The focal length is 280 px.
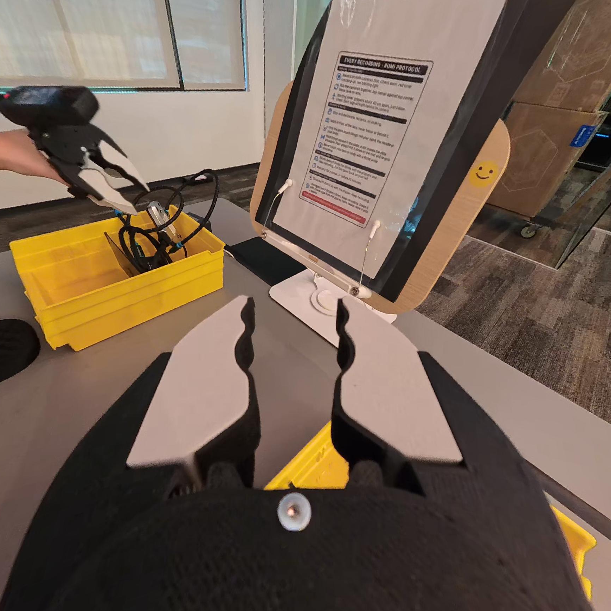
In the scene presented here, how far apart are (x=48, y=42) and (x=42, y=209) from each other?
44.43 inches

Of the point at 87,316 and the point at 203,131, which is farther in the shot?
the point at 203,131

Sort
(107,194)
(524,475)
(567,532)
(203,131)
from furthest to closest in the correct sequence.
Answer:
(203,131) → (107,194) → (567,532) → (524,475)

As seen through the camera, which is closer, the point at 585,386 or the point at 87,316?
the point at 87,316

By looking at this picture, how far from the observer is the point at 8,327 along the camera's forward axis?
0.435 m

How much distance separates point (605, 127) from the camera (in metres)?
3.905

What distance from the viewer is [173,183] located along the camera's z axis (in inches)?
115.36

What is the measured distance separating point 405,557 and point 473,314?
1956 mm

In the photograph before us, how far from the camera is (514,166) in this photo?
240.7cm

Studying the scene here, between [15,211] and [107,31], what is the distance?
152.5cm

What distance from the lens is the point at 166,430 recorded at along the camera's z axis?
6.7cm

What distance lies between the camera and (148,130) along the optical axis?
2557mm

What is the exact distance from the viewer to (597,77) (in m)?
1.955

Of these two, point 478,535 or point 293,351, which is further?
point 293,351

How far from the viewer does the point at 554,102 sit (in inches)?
83.53

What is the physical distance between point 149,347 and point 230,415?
45.0 centimetres

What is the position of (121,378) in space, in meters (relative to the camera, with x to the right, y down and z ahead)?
(-0.271, 0.108, 0.404)

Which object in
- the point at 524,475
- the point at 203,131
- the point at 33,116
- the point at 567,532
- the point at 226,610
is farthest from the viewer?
the point at 203,131

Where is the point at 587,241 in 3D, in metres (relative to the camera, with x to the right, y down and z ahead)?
(2.602, -0.587, 2.712)

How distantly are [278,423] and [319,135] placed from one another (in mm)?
402

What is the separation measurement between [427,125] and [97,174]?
454 millimetres

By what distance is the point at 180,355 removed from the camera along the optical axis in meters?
0.090

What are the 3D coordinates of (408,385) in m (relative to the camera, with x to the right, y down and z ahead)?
(0.029, 0.023, 0.081)
